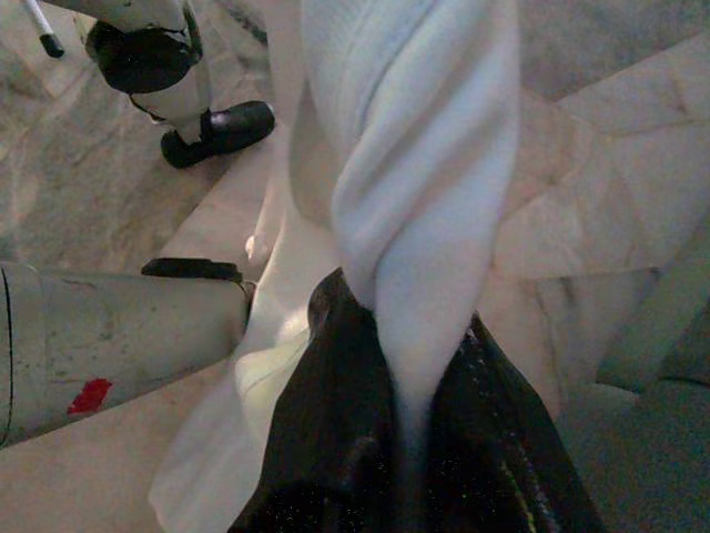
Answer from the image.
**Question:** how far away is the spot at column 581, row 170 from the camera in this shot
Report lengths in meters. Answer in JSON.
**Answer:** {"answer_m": 0.722}

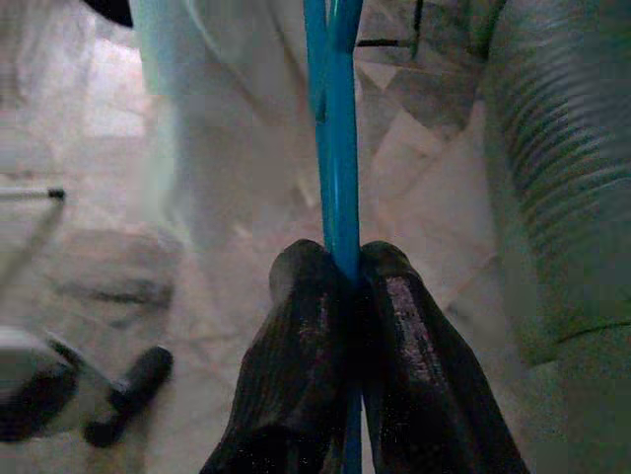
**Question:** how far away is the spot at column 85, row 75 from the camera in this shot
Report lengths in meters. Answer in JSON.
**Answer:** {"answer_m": 1.047}

